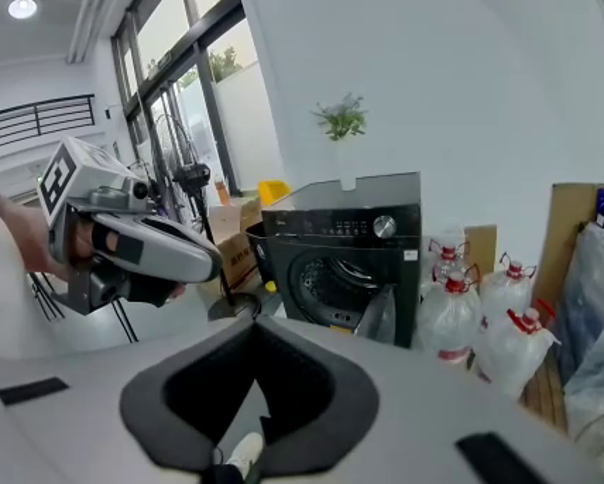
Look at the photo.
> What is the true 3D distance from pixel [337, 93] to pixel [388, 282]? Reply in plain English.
It's about 1096 mm.
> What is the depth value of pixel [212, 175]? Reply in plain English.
2346 mm.
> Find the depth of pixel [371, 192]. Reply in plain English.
About 755 mm from the camera.
